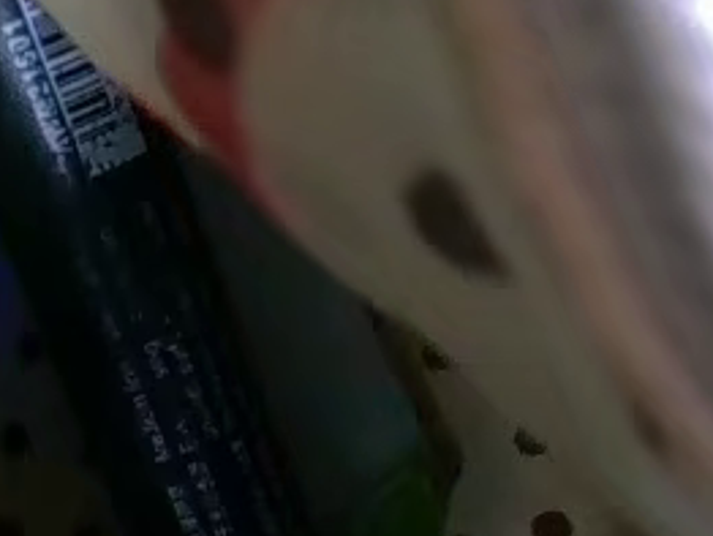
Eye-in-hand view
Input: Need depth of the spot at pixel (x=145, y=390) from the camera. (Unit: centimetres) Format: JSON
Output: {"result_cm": 9.5}
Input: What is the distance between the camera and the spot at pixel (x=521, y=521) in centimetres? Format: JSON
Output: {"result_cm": 10.9}
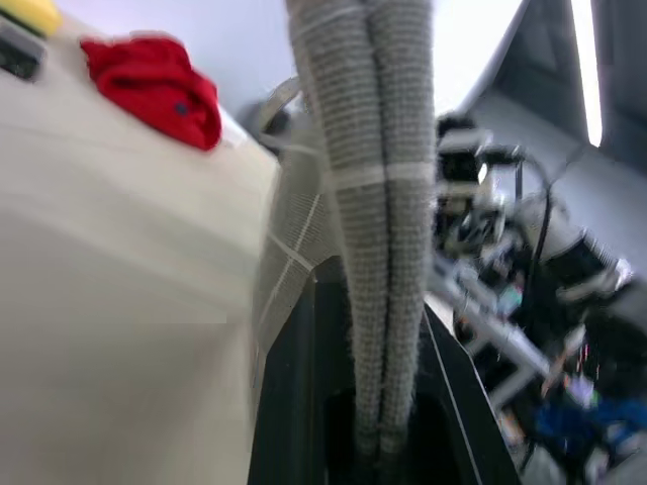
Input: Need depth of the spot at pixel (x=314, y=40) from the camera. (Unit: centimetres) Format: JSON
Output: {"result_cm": 5.6}
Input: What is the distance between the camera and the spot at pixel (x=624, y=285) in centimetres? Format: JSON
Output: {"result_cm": 35.2}
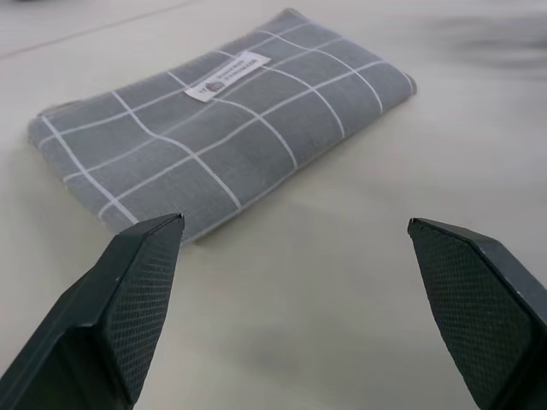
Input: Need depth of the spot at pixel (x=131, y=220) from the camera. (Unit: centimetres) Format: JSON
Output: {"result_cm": 15.9}
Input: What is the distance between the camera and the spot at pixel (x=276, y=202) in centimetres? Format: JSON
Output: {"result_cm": 19.3}
